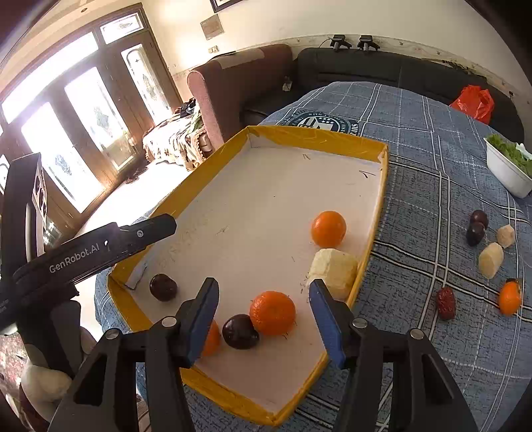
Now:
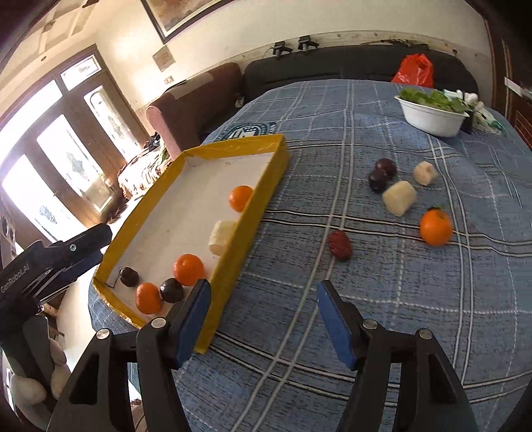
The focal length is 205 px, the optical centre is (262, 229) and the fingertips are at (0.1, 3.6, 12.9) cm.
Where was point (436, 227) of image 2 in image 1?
[513, 299]
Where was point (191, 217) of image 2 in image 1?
[258, 218]
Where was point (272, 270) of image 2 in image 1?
[378, 321]
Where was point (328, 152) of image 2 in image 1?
[426, 180]
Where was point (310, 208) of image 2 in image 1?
[415, 249]
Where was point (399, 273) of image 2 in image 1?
[479, 337]
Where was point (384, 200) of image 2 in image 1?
[480, 258]
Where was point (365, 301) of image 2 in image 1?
[453, 363]
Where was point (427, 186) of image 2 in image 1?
[504, 248]
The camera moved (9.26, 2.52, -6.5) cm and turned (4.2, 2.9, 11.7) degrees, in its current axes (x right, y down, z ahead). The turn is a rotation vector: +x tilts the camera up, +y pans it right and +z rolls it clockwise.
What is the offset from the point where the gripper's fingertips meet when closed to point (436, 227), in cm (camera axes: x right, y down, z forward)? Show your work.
Match in image 1: (513, 299)
Lens distortion: too large to triangulate
Depth by eye ~ 13.7 cm
Right of the camera ~ 15.9 cm
Down from the camera ~ -0.2 cm
Offset = (right, down, depth) - fingertips = (15.9, -0.2, 13.7) - (0.1, 3.6, 12.9) = (15.8, -3.8, 0.8) cm
Between the fingers? no
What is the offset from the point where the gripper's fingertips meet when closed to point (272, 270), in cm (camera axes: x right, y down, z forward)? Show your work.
Match in image 1: (378, 321)
Lens distortion: too large to triangulate
Depth by eye ~ 20.1 cm
Right of the camera = (x - centre x) * depth / focal length = (272 - 262) * 20.1 / 205 = 1.0 cm
Down from the camera = (y - centre y) * depth / focal length = (270 - 229) * 20.1 / 205 = 4.0 cm
Offset = (right, down, depth) - fingertips = (1.0, 4.0, 20.1) - (0.1, 3.6, 12.9) = (0.9, 0.4, 7.2) cm
Between the fingers? no
